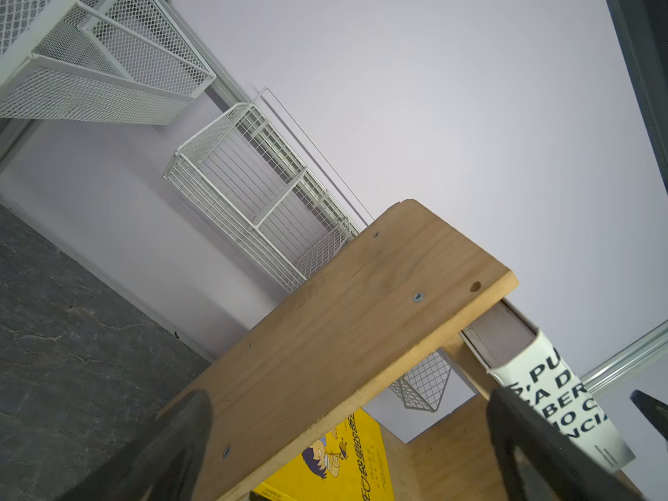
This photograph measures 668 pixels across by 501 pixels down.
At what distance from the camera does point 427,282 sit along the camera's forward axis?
0.726 ft

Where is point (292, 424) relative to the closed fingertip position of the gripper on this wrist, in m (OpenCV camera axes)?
(-0.035, 0.078, 0.129)

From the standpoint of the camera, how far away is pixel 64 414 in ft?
1.182

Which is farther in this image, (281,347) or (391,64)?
(391,64)

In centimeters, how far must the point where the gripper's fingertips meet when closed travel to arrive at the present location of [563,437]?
6.1

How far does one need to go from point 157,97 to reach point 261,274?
1.079 feet

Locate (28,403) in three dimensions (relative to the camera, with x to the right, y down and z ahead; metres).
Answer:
(-0.354, 0.166, 0.342)

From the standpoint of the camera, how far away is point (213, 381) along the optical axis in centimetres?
38.2

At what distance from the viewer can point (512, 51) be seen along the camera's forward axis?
46.3 centimetres

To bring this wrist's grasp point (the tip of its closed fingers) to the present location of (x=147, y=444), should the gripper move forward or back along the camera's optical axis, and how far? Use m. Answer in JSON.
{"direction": "back", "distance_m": 0.025}

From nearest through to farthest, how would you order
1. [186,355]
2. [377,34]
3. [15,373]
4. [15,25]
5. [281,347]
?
[15,25] → [281,347] → [15,373] → [377,34] → [186,355]

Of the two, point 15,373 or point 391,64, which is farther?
point 391,64

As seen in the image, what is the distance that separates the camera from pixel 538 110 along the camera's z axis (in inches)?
19.41

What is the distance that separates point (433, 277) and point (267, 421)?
18.2 centimetres

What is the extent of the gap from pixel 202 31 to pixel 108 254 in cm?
39.4

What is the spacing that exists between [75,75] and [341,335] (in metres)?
0.284

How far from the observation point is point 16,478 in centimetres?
30.1

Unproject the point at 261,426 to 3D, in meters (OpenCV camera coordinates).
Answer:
(-0.062, 0.142, 0.248)

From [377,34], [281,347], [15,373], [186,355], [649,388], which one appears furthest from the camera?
[649,388]

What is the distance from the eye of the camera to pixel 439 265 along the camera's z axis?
224mm

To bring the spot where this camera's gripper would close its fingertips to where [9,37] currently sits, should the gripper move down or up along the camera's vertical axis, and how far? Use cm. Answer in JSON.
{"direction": "up", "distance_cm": 16.9}

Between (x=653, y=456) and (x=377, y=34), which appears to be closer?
(x=377, y=34)

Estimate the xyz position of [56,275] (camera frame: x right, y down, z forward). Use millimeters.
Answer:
(-434, 37, 457)

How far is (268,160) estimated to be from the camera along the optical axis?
494 millimetres

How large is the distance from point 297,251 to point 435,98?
0.360m

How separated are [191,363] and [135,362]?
0.101m

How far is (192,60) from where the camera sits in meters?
0.419
